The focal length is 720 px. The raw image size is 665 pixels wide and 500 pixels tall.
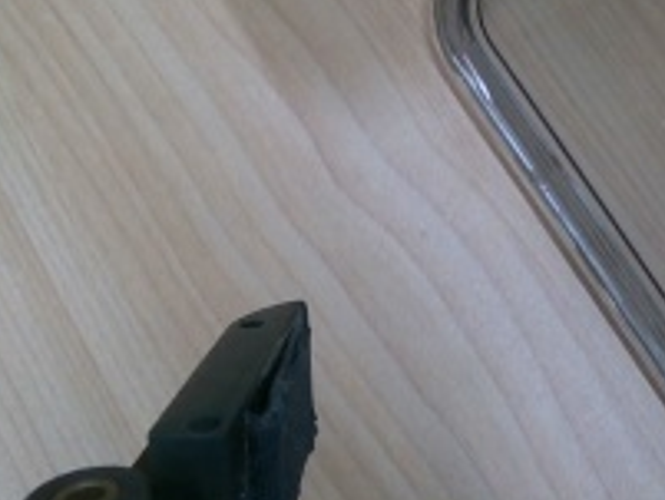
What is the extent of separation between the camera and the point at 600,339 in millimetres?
181

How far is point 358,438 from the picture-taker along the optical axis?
16.9 cm

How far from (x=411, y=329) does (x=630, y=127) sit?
88 mm

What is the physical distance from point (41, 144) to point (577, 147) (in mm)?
136

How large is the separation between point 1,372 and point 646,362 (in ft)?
0.509

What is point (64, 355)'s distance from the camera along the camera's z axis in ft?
0.554

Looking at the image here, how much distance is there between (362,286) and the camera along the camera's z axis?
18.0 centimetres

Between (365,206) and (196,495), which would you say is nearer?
(196,495)

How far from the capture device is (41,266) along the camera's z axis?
17.4 cm

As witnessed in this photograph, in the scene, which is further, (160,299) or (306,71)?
(306,71)

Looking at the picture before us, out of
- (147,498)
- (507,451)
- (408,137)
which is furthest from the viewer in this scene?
(408,137)

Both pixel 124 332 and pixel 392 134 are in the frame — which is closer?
pixel 124 332

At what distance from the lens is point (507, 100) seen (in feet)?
0.640

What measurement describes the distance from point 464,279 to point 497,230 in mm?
17

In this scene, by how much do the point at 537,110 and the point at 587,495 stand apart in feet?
0.339

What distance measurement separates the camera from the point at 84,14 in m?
0.193

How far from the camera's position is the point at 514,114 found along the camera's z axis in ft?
0.638

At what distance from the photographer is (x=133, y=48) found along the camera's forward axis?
0.629 feet

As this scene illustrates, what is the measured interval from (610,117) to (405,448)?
11.0cm

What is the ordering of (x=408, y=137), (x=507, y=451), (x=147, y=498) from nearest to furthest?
(x=147, y=498) < (x=507, y=451) < (x=408, y=137)

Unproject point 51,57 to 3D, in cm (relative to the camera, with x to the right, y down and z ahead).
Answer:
(-6.7, -4.6, 18.9)

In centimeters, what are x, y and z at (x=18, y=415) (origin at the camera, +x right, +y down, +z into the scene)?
(-6.7, 3.6, 16.5)

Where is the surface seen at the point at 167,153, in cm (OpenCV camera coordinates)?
(-3.9, -2.3, 18.5)
